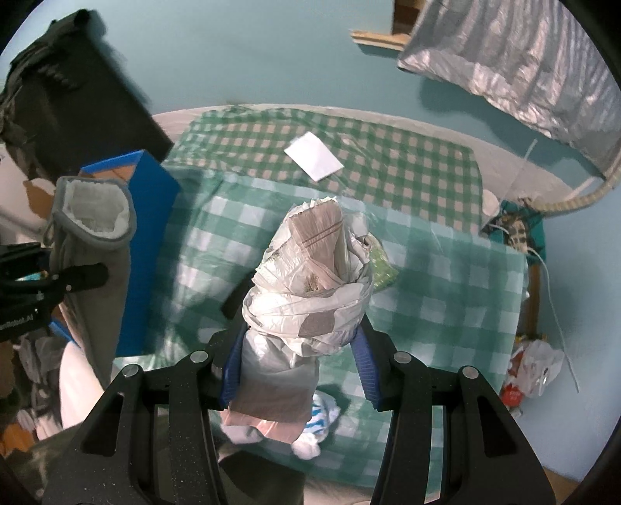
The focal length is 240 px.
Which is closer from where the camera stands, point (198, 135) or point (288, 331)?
point (288, 331)

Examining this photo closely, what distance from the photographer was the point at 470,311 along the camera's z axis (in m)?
0.260

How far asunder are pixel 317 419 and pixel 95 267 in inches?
10.08

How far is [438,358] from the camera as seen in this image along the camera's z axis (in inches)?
9.88

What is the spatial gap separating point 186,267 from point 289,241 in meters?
0.301

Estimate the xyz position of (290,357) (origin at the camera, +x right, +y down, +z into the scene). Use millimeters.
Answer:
(-4, 42, 89)

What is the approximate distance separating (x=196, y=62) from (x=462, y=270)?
39.33 inches

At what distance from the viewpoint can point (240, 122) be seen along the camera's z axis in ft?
2.787

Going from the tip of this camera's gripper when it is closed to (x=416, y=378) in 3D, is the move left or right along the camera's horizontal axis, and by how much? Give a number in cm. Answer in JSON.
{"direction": "right", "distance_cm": 3.6}

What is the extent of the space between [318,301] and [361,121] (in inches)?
33.52

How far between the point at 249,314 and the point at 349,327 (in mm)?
40

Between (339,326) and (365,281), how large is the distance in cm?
2.1

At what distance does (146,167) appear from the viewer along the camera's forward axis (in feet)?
0.960

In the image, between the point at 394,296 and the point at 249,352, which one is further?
the point at 394,296

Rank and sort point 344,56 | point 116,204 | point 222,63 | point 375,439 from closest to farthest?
point 116,204
point 375,439
point 344,56
point 222,63

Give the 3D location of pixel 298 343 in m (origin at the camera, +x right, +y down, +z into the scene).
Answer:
(-0.001, 0.034, 0.085)

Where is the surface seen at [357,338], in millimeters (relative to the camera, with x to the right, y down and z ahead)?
(25, 38, 98)

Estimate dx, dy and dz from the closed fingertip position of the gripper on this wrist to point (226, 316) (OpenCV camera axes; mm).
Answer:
(-91, 42, 146)

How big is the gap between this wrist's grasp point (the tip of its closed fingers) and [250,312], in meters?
0.045

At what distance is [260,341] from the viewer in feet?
0.288

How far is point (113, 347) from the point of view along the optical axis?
14.8 cm

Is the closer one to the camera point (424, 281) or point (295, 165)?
point (424, 281)

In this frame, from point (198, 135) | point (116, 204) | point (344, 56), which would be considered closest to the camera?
point (116, 204)

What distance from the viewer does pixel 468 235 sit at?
11.35 inches

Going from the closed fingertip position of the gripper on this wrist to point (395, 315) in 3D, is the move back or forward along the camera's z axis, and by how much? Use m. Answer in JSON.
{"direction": "forward", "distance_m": 0.149}

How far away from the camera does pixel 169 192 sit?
14.10 inches

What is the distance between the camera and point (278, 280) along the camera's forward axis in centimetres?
8.7
